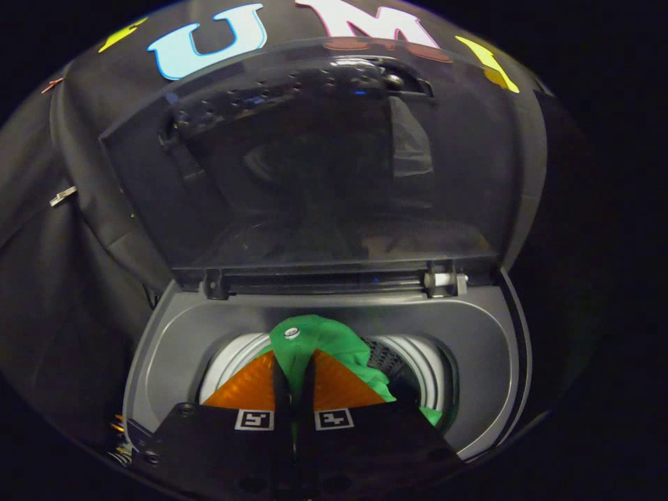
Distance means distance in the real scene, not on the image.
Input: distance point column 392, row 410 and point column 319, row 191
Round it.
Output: 0.16 metres.
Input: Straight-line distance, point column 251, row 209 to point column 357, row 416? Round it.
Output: 0.18 metres.
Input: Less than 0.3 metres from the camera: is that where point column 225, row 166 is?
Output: Yes.
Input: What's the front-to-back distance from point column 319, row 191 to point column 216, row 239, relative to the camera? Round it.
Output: 0.03 metres.
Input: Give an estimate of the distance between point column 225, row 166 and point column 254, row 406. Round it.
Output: 0.18 metres.
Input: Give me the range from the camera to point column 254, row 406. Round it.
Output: 0.07 metres.
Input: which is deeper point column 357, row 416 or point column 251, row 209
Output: Point column 251, row 209.
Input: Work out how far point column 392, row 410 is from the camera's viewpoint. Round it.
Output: 0.06 metres.
